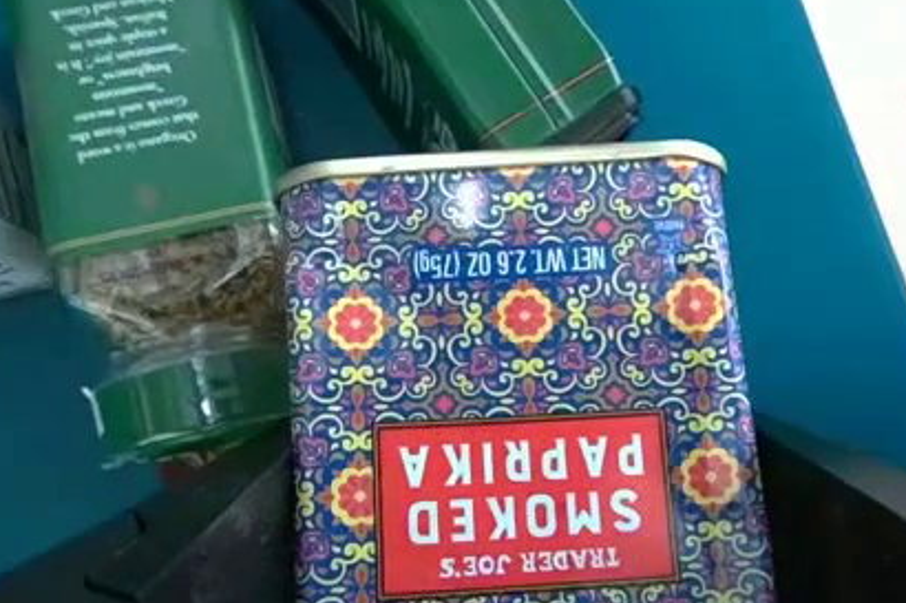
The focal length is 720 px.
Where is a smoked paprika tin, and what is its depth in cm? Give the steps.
Pixel: (533, 568)
Opposite edges: (294, 445), (751, 434)
Size in pixels = √((751 − 294)² + (445 − 434)²) = 457 px
Real size ≈ 5.6 cm
Distance from the camera = focal length × real size / size in pixels = 720 × 5.6 / 457 = 8.8 cm
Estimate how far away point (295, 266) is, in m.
0.09
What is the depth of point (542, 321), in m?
0.09
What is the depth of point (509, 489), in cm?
8.6
